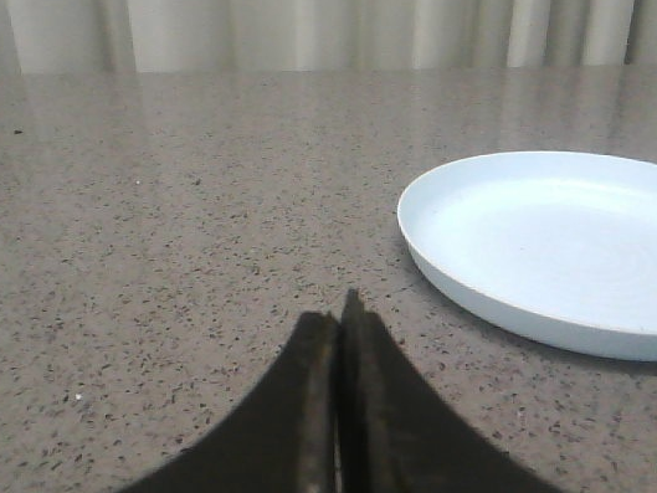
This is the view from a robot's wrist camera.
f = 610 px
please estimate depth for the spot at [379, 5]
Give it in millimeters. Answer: About 664 mm.
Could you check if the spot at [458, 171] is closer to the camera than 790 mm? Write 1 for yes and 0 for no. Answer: 1
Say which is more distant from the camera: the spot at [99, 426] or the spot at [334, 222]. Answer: The spot at [334, 222], by depth.
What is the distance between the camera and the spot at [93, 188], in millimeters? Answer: Maybe 389 mm.
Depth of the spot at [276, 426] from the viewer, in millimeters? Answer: Roughly 77 mm from the viewpoint.
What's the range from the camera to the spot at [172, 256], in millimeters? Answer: 309 mm, roughly.
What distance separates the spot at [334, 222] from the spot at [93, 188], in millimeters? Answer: 161 mm or so.
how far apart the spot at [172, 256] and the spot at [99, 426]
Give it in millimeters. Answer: That's roughly 114 mm.
